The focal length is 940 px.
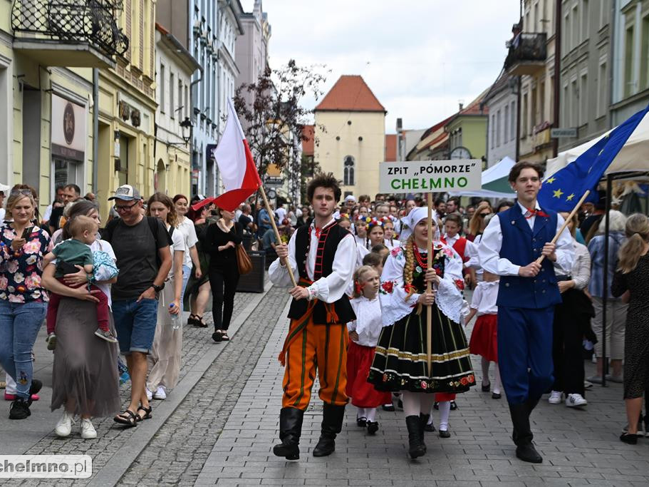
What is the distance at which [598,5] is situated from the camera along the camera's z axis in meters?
31.8

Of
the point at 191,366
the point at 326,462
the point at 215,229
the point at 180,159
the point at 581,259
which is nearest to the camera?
the point at 326,462

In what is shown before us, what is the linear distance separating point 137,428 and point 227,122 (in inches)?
99.0

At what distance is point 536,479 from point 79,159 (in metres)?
17.0

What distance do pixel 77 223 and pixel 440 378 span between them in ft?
9.38

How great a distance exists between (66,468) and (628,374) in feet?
13.8

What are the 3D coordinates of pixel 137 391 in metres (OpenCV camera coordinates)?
(-1.50, 1.18, 7.49)

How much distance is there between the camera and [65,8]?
1751 centimetres

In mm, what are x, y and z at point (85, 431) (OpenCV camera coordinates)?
(-1744, 1369, 6829)

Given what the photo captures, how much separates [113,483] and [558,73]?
3481cm

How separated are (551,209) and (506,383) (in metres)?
1.89

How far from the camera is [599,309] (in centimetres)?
1034

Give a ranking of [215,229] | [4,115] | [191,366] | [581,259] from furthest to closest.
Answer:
[4,115] → [215,229] → [191,366] → [581,259]

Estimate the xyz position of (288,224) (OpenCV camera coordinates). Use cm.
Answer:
(-115, -60, 3015)

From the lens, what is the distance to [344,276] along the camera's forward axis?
637cm

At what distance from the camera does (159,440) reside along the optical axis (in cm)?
715

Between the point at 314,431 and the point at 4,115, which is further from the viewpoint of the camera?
the point at 4,115

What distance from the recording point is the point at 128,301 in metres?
7.46

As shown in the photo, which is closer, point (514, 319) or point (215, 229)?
point (514, 319)

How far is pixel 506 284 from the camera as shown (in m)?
6.75

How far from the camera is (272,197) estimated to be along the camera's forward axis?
39884mm

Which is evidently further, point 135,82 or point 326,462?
point 135,82

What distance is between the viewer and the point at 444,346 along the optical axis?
6.75 meters
